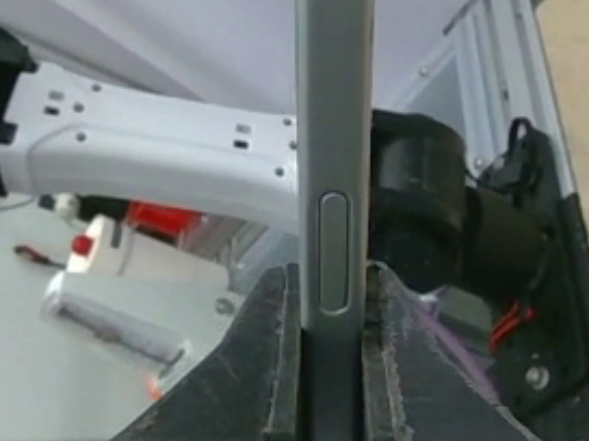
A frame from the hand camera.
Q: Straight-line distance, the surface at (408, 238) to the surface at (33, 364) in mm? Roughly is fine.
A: 2521 mm
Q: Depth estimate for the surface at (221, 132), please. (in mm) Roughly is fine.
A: 532 mm
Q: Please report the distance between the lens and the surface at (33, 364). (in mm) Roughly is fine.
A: 2868 mm
